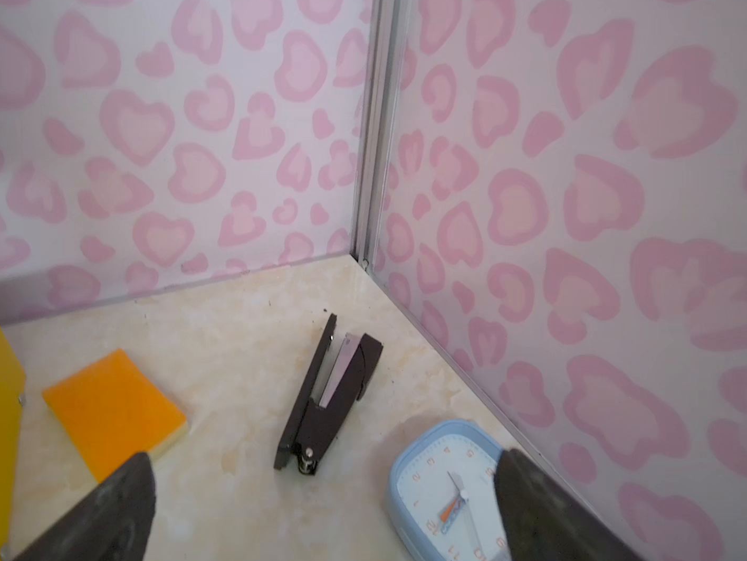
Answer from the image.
**Which of the orange sponge or the black stapler could be slid right, as the camera sees it, without getting any closer to the other?**
the black stapler

**Which border of the image, left or right, is nearer to the orange sponge?**
left

